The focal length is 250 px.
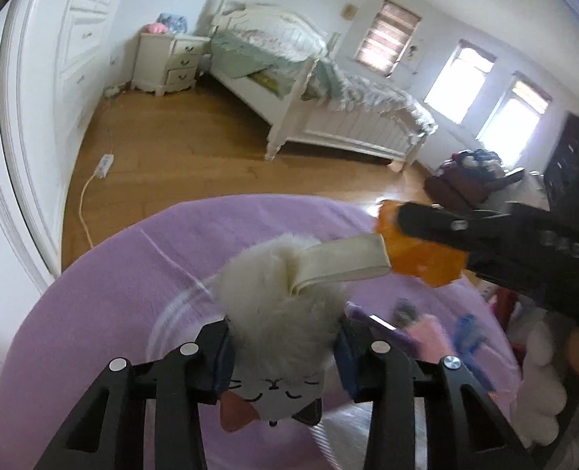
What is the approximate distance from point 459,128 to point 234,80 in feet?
9.914

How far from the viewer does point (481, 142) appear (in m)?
2.431

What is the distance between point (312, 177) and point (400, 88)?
3.056m

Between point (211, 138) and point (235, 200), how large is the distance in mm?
1438

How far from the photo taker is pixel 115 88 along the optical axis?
56.17 inches

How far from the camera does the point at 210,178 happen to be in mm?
1169

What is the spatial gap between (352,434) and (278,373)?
0.279 feet

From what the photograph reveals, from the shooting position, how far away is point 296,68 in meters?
1.245

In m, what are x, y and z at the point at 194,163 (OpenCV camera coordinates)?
(-0.501, -0.381, 1.198)

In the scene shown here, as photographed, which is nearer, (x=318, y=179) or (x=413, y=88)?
(x=318, y=179)

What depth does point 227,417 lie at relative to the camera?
94 mm

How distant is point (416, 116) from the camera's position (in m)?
1.906

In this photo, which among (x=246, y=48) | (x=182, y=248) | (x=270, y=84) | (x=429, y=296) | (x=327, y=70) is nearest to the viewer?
(x=182, y=248)

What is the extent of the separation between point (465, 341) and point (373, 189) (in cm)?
182.0

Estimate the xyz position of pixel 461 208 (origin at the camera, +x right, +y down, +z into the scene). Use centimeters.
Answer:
(189.6, -30.8, 222.3)

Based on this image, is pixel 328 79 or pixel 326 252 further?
pixel 328 79

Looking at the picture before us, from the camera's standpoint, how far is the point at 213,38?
201.4cm

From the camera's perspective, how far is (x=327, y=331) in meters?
0.097

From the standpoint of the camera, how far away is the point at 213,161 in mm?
1277

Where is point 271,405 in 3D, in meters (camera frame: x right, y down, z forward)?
(-0.009, 0.084, 0.100)

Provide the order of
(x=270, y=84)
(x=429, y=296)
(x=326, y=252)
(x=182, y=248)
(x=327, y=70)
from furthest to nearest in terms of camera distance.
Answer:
(x=270, y=84) > (x=327, y=70) > (x=429, y=296) > (x=182, y=248) > (x=326, y=252)

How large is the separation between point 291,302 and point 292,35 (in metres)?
3.628

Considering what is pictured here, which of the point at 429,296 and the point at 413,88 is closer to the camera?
the point at 429,296
